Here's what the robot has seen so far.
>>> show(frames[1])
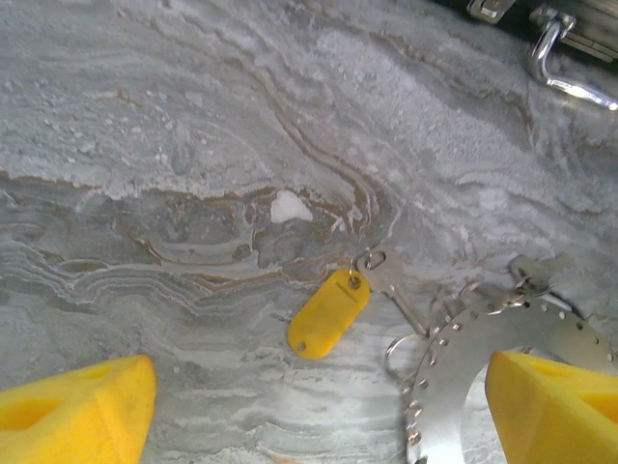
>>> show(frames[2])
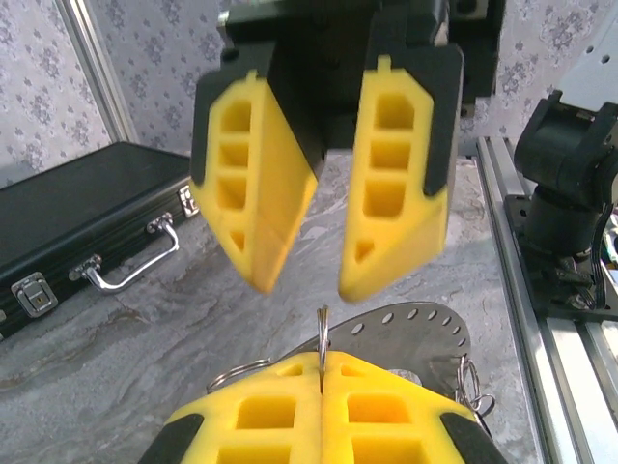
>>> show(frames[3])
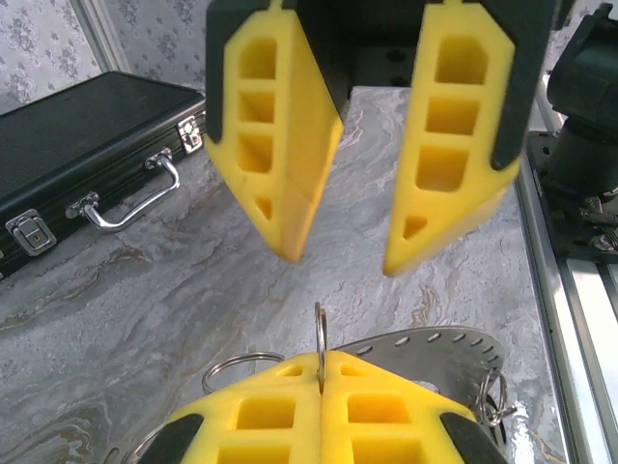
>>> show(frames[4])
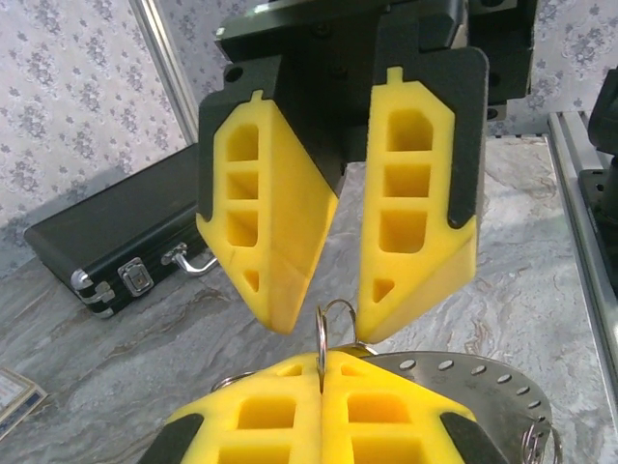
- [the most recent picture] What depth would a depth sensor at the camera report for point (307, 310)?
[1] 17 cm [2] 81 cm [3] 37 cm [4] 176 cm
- [3]
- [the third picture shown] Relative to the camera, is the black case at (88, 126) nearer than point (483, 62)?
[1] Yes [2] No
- [2]
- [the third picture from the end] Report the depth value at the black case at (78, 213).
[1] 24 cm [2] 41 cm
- [2]
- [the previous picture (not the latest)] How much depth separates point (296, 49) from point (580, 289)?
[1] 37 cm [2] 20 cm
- [2]
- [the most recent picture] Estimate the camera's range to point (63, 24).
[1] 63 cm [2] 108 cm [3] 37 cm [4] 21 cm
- [1]
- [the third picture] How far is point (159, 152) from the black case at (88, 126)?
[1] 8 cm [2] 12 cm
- [1]
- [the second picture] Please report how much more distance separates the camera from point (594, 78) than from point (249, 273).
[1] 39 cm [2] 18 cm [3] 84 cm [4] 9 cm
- [2]
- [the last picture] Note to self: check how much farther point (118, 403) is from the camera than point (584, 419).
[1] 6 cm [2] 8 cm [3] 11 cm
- [2]
